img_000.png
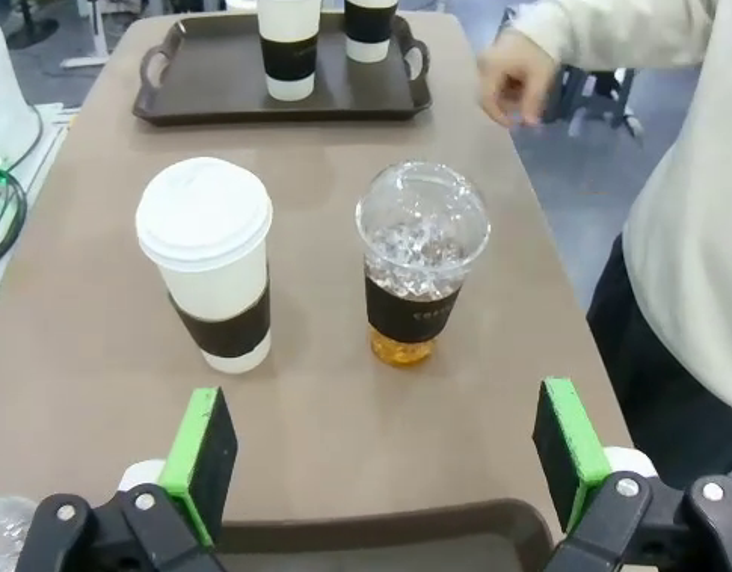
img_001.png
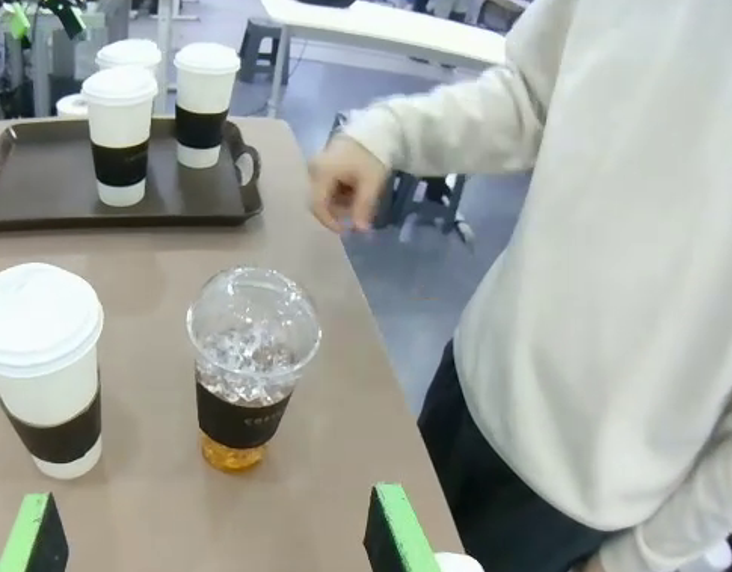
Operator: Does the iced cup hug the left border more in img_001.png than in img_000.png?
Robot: yes
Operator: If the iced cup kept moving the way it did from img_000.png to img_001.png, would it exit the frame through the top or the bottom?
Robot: the bottom
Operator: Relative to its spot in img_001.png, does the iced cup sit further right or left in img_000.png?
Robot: right
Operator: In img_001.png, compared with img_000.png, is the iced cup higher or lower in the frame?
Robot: lower
